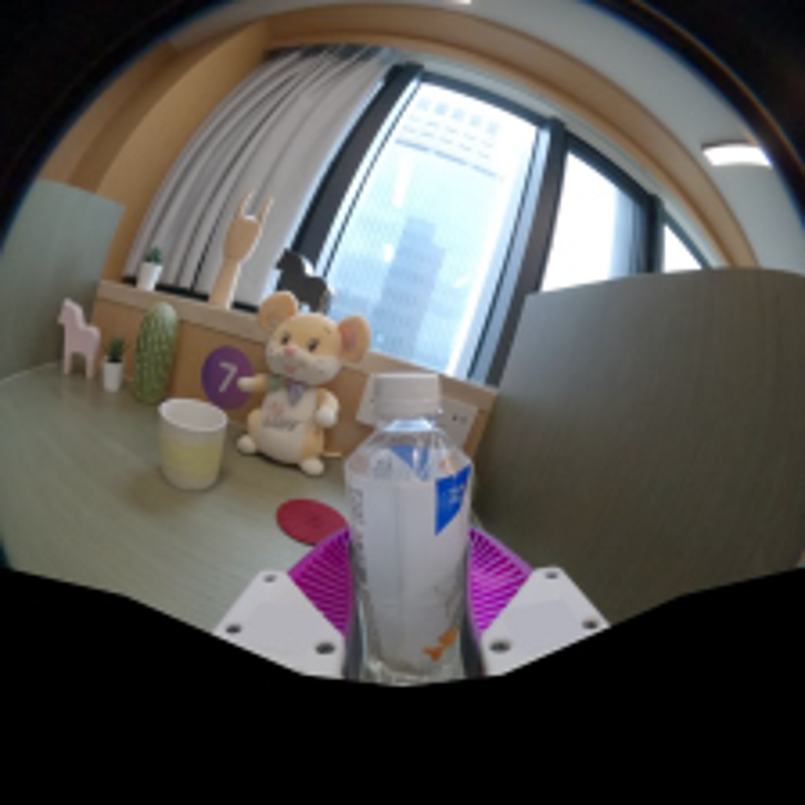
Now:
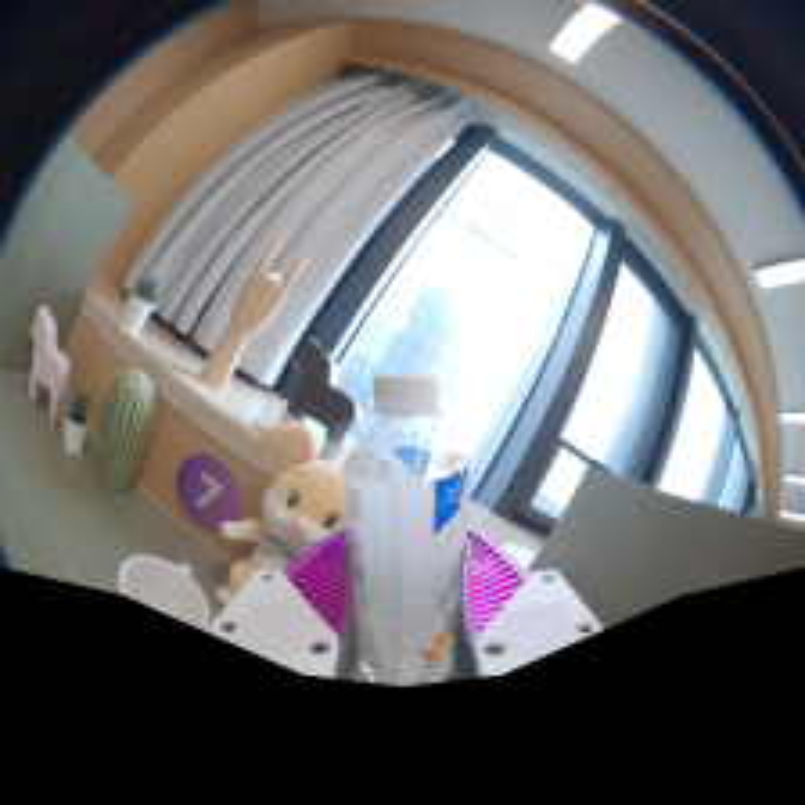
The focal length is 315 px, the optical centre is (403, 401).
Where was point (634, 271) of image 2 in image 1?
[583, 159]
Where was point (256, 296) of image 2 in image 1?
[240, 233]
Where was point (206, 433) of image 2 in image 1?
[220, 330]
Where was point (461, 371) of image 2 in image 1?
[432, 266]
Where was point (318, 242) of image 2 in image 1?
[281, 188]
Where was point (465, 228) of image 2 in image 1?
[410, 148]
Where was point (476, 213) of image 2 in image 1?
[418, 135]
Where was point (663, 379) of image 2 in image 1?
[635, 254]
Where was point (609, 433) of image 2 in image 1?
hidden
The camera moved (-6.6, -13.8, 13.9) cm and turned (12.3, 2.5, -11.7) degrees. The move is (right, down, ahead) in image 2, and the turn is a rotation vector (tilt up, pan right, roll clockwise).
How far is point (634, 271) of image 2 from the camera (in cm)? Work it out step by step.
Match in image 1: (583, 159)
Lens distortion: too large to triangulate
Depth ~ 115.4 cm
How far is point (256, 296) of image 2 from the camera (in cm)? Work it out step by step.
Match in image 1: (240, 233)
Lens distortion: too large to triangulate
Depth ~ 47.0 cm
